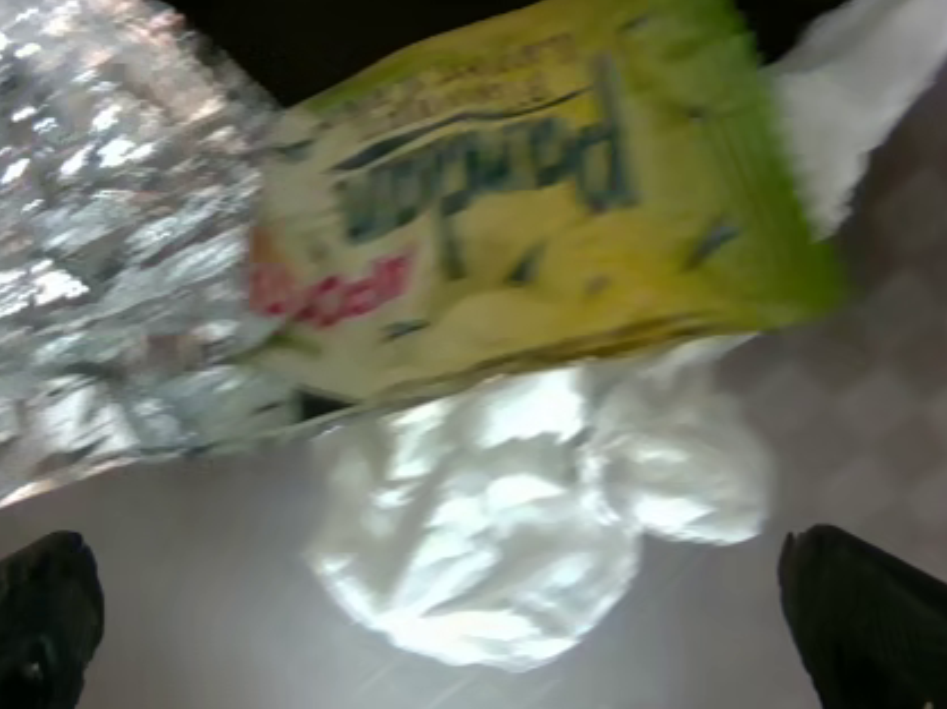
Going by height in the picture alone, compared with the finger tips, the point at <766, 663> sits lower.
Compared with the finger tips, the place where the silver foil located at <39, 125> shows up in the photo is higher.
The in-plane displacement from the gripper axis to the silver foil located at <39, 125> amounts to 0.054 m to the left and 0.051 m up.
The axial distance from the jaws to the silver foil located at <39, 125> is 0.031 m.
